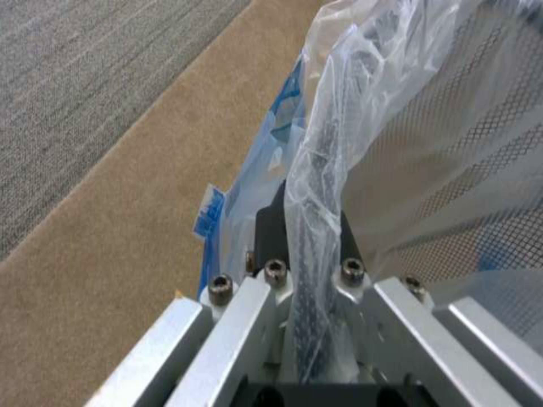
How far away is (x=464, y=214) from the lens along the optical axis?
0.214 metres

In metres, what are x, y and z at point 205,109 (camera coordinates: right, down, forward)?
(-0.152, -0.163, 0.619)

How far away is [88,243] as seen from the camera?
1.423ft

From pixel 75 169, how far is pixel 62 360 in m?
0.240

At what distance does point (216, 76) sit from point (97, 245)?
39.6cm

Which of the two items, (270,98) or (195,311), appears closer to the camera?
(195,311)

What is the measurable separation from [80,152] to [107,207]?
103 millimetres

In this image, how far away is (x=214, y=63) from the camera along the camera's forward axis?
27.07 inches

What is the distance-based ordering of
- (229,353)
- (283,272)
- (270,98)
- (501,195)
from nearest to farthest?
(229,353)
(283,272)
(501,195)
(270,98)

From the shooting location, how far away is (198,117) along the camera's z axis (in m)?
0.604

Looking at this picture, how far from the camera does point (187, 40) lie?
69.0 centimetres

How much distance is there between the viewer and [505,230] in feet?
0.643

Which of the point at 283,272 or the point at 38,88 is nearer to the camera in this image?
the point at 283,272

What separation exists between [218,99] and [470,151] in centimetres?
54.1

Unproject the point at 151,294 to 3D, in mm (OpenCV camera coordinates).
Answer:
(-193, 106, 435)

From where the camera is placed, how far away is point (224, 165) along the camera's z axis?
1.892ft

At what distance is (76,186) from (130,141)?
0.112m

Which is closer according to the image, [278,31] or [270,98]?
[270,98]

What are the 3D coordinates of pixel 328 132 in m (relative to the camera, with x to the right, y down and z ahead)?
(0.024, -0.024, 0.119)

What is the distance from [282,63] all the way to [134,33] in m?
0.378

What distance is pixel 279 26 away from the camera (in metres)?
0.846

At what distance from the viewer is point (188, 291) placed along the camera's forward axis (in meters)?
0.456

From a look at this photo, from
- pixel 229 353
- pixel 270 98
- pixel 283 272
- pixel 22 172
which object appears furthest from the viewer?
pixel 270 98
